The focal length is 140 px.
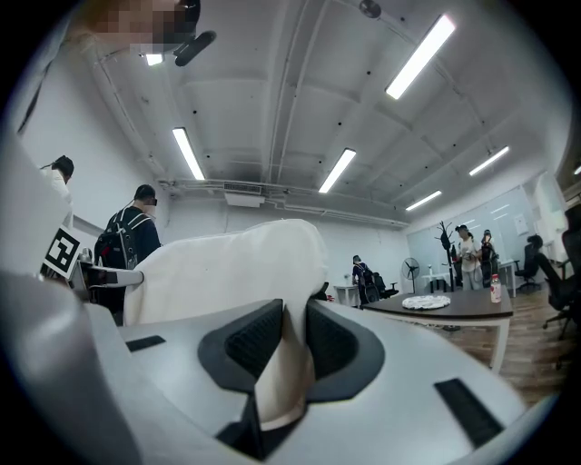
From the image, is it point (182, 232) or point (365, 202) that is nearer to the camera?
point (182, 232)

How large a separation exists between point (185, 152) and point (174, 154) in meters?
1.127

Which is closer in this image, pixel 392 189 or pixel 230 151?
pixel 230 151

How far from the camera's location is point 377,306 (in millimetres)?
1052

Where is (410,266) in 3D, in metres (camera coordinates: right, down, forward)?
(3.892, 1.089, 3.697)

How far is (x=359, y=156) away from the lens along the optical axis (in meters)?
2.802

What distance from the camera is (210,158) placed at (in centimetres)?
257.1

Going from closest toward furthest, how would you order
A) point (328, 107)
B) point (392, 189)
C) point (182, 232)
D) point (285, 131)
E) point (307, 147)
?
1. point (328, 107)
2. point (285, 131)
3. point (307, 147)
4. point (182, 232)
5. point (392, 189)

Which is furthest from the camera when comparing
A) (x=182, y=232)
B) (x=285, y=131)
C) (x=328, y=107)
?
(x=182, y=232)

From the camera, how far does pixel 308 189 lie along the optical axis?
10.005 ft

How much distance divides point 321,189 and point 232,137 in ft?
6.738

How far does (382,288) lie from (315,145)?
3946 millimetres

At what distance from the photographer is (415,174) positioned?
3075 mm

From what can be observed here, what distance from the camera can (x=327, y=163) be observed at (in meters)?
3.044

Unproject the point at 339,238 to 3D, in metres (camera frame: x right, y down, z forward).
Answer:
(1.336, 0.136, 3.927)

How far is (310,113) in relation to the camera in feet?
6.212

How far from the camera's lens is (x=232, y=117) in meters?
1.802

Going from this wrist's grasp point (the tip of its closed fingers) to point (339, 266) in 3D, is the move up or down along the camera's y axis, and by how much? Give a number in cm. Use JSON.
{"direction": "down", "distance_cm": 85.0}

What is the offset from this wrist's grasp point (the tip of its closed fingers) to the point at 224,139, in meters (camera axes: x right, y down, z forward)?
(-1.323, -1.878, 2.084)

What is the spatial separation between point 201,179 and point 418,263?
634.4cm

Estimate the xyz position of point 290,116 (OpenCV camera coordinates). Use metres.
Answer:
(-0.056, -1.845, 1.782)

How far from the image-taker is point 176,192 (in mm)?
3096

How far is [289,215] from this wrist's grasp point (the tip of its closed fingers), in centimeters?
381.0

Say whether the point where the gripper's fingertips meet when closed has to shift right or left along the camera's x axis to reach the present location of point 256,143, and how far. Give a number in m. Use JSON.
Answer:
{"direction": "left", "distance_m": 0.726}

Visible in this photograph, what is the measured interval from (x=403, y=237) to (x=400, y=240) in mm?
238

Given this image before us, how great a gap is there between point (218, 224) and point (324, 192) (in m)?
2.794
